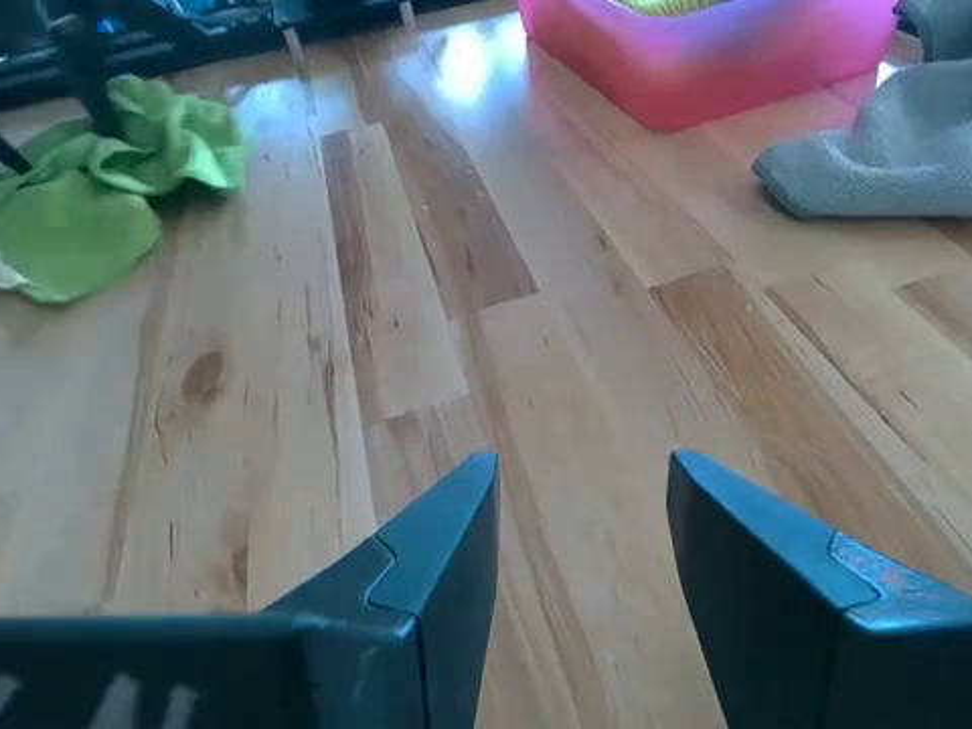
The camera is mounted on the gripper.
Does the lime microfiber cloth at pixel (x=47, y=231) have to move left or right to be centred horizontally in the picture? right
Would the gripper fingertips undershoot the lime microfiber cloth at pixel (x=47, y=231) given a forward move of 0.38 metres? (yes/no) No.
